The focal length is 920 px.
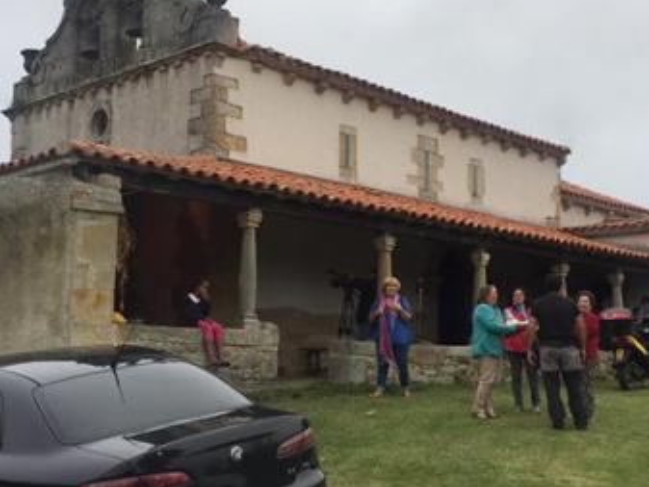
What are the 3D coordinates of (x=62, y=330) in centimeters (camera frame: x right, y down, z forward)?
(-284, 94, 1005)

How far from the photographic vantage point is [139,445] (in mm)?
4600

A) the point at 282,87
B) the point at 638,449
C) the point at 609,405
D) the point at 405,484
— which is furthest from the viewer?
the point at 282,87

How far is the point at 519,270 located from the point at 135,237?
1028cm

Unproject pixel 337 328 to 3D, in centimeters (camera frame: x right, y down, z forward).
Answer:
(27, 164, 1771)

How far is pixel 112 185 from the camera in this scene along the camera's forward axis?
1114 cm

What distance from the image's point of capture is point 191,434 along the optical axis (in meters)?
4.76

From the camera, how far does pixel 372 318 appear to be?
12.5 metres

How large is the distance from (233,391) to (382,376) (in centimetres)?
724

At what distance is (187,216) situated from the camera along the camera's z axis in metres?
15.7

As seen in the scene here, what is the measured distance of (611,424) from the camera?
10414mm

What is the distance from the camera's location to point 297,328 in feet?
55.9

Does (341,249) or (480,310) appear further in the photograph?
(341,249)

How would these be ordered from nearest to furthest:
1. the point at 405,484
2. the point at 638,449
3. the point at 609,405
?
the point at 405,484 → the point at 638,449 → the point at 609,405

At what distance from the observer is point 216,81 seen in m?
16.6

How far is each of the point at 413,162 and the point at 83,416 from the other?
1599 centimetres

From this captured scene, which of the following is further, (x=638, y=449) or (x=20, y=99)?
(x=20, y=99)

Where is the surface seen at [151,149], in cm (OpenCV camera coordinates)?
(-332, -181, 1769)

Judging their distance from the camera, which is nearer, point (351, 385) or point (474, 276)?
point (351, 385)

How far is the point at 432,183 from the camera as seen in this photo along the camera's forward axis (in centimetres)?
2070

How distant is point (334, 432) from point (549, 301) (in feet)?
8.86

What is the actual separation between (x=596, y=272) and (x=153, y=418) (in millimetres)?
19297

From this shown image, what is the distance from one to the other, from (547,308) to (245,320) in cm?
536
